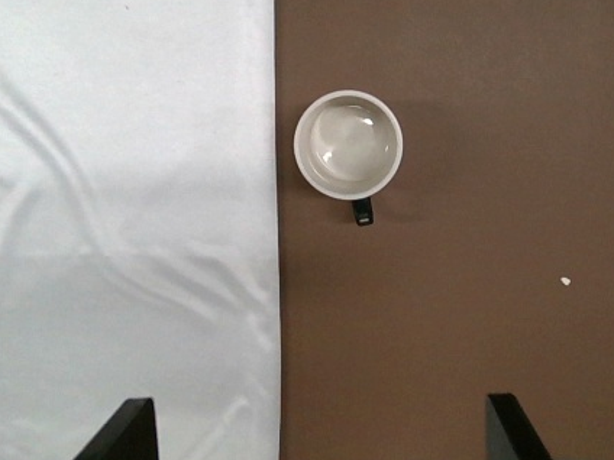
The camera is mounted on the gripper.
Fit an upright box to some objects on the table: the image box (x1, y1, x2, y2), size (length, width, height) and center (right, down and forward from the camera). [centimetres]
1. white mug: [294, 90, 403, 226]; [11.4, 10.2, 5.5]; [4.4, -7.8, 54.0] cm

